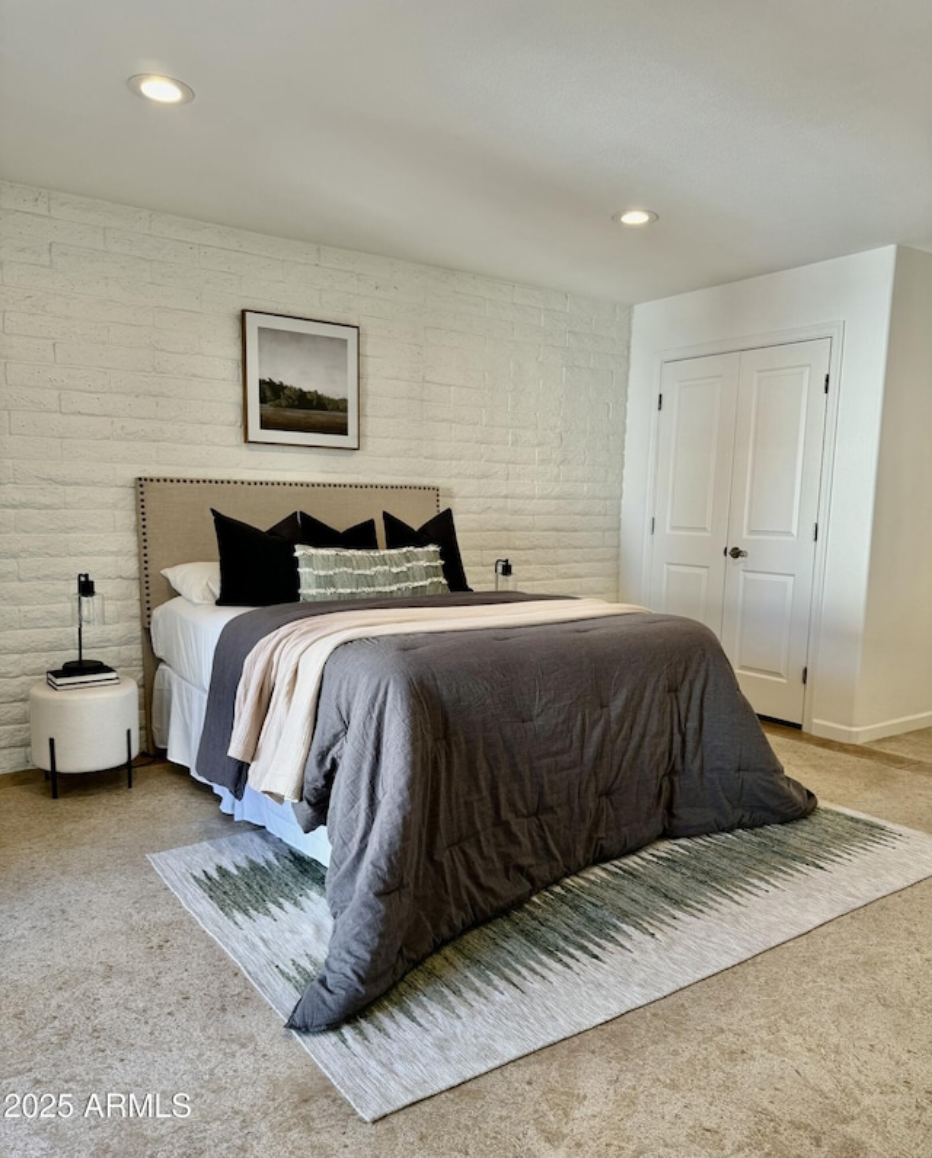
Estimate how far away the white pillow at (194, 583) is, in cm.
346.7
